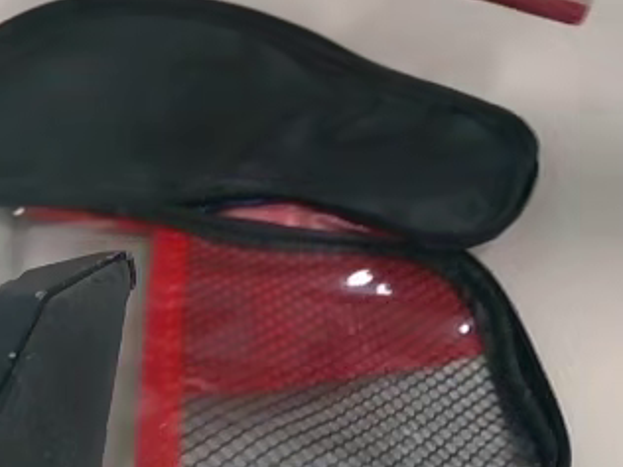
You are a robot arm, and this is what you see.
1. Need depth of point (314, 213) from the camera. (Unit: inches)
11 in
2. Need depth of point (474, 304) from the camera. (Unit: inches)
10 in
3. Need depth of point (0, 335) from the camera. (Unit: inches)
3 in
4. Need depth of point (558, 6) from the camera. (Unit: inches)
12 in
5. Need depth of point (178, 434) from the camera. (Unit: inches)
9 in
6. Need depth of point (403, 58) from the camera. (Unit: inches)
16 in
